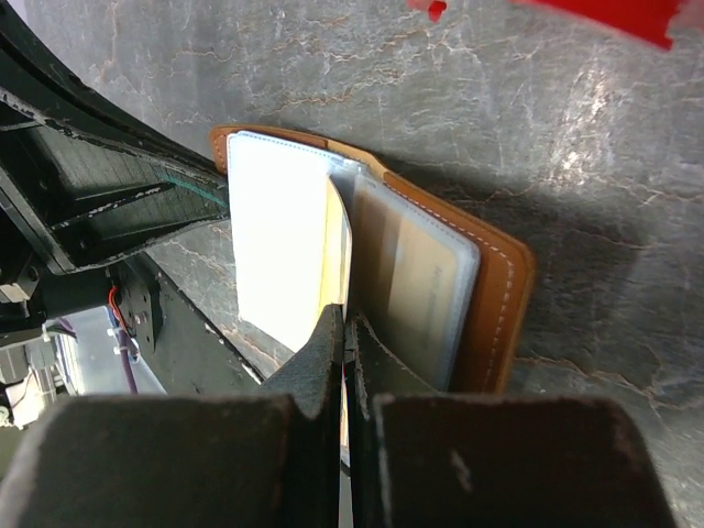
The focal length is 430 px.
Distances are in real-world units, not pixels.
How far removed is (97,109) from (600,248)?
0.182 metres

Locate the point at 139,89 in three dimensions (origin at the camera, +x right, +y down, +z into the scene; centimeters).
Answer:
(-13.9, -11.6, 28.1)

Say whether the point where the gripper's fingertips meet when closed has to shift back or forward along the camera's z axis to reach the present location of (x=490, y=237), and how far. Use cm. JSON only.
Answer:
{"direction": "back", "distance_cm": 4.5}

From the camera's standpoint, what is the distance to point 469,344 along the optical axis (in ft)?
0.379

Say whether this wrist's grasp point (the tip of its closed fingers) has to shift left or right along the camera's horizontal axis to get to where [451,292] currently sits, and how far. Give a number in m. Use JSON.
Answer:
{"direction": "right", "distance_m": 0.028}

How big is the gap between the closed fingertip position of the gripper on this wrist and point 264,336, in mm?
99

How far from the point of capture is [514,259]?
10.0cm

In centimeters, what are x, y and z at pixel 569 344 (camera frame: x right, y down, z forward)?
(5.8, 2.1, 11.4)

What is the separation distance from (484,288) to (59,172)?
165 millimetres

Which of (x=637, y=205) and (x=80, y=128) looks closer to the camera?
(x=637, y=205)

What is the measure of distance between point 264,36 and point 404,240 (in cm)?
11.3

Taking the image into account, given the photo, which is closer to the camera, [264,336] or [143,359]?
[264,336]

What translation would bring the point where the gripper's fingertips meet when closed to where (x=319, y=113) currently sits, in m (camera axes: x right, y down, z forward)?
(-0.009, -0.075, 0.014)

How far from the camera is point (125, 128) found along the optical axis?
0.173 meters

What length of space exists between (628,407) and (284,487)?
0.104 metres

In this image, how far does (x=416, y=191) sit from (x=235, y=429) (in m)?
0.102

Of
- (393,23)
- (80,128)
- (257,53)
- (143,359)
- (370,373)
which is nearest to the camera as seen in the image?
(370,373)

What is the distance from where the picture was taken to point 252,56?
0.185m

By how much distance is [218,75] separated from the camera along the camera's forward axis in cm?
20.8

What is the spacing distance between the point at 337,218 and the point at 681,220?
0.099m

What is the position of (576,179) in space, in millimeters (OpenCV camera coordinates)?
(55, -21, 103)

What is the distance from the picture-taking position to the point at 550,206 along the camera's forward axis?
0.109 m

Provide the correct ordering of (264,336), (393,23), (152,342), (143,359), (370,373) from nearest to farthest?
1. (370,373)
2. (393,23)
3. (264,336)
4. (152,342)
5. (143,359)

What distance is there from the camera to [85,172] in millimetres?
171

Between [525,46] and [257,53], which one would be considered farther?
[257,53]

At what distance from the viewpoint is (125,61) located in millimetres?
287

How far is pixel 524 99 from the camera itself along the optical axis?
0.108 meters
